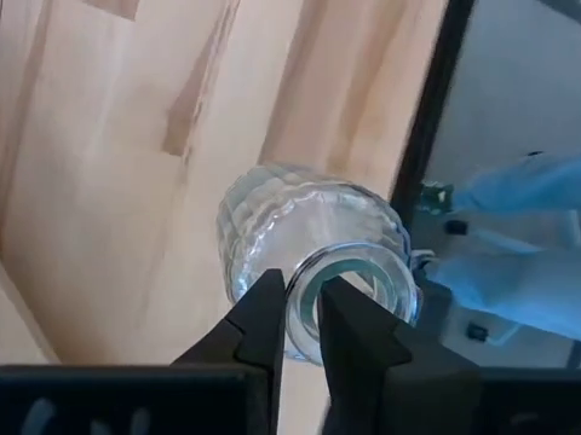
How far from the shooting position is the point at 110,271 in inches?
8.57

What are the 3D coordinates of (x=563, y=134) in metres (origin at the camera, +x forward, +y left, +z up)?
(1.439, -0.967, 0.294)

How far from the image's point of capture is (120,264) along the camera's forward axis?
219mm

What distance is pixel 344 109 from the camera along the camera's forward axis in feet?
0.833

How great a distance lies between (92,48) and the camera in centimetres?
20.2

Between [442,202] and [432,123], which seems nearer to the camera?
[432,123]

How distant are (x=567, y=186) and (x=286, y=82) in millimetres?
709

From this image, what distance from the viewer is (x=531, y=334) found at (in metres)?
1.351

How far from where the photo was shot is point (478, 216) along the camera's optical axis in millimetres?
1273

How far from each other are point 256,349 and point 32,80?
8.12 inches

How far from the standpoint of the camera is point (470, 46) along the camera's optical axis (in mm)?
1271

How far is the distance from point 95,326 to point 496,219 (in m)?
1.327

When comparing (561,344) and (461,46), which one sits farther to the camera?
(561,344)

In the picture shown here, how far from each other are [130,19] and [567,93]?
1.649m

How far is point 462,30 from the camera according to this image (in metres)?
0.276

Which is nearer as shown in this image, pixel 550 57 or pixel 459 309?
pixel 459 309

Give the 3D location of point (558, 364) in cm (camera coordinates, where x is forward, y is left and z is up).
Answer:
(141.2, -93.8, -51.6)
